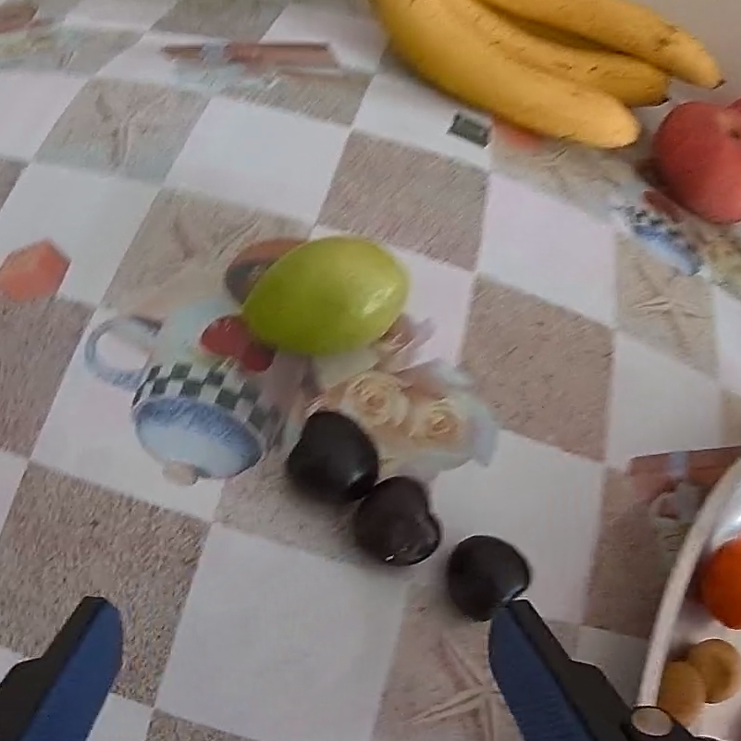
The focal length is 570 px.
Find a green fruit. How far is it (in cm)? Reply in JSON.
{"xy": [328, 296], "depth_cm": 17.1}
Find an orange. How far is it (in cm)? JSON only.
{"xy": [740, 584], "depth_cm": 16.3}
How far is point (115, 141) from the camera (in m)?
0.220
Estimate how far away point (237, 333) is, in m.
0.200
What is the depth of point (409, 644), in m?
0.173
